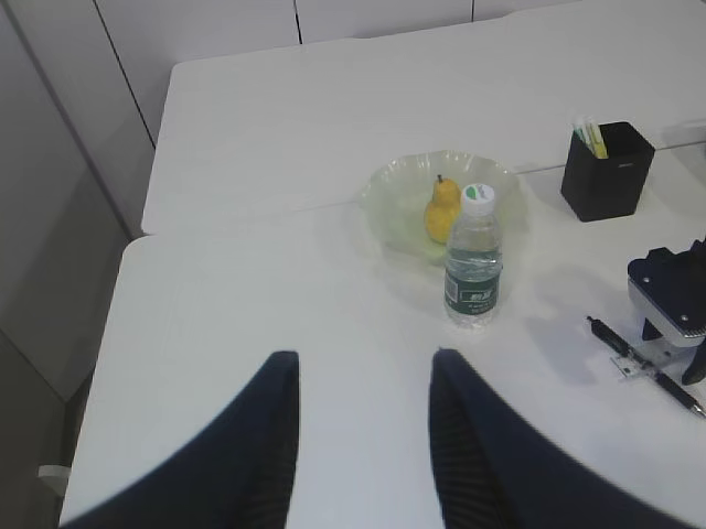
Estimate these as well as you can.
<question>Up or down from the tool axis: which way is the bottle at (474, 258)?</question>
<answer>Down.</answer>
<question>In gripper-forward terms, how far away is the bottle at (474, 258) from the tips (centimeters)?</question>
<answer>40.5 centimeters.</answer>
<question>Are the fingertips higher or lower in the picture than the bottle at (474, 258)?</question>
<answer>Lower.</answer>
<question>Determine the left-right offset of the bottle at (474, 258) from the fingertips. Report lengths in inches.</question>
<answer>4.6 inches to the right.</answer>
